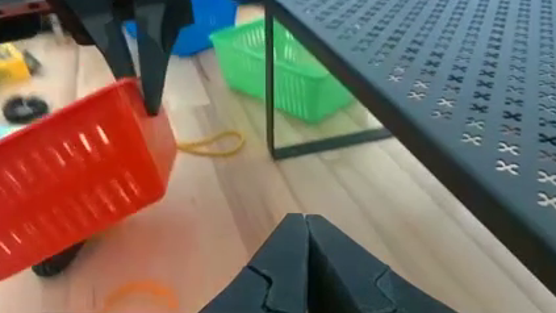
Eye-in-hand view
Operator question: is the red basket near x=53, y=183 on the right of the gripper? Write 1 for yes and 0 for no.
0
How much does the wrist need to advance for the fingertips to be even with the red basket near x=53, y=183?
0.073 meters
